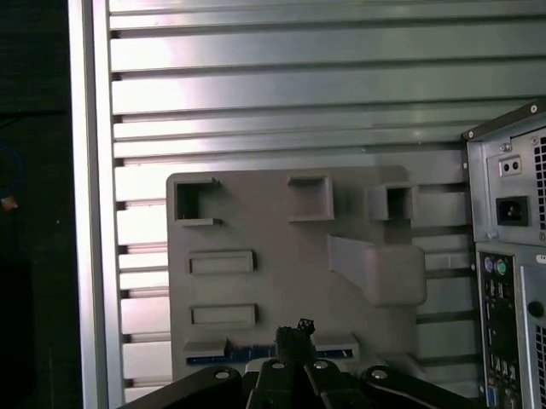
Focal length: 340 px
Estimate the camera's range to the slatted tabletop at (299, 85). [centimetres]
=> The camera is 30.8 cm from the slatted tabletop at (299, 85).
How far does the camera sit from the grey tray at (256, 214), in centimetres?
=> Looks like 29.7 cm.
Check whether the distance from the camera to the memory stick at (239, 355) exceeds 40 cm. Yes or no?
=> no
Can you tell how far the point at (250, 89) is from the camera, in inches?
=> Approximately 12.1 in.
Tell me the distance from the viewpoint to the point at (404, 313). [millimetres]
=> Maybe 299 mm.
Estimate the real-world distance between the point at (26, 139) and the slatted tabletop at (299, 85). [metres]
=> Around 1.141 m.
